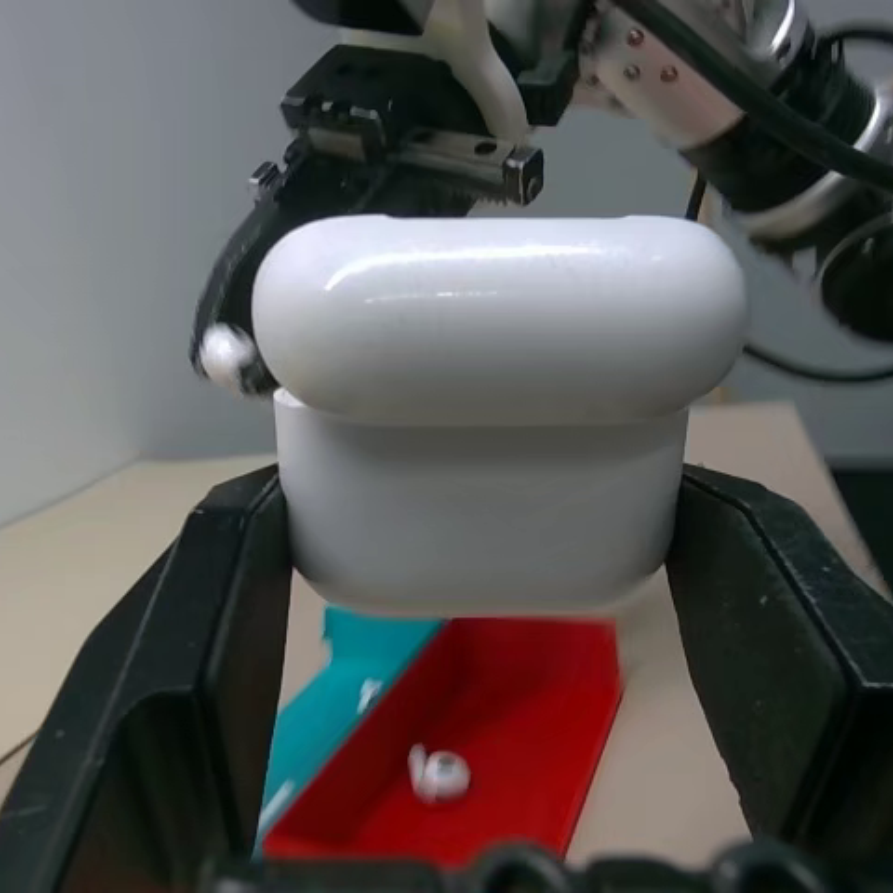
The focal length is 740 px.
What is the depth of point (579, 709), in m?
0.288
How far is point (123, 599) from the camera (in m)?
0.068
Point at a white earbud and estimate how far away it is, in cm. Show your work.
Position in the image: (441, 773)
Opposite edges: (410, 775), (467, 768)
Apparent size = √((467 - 410)² + (775 - 768)²) = 57 px
Actual size ≈ 2.1 cm
Distance = focal length · actual size / apparent size = 740 · 2.1 / 57 = 27.3 cm
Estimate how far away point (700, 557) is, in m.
0.085
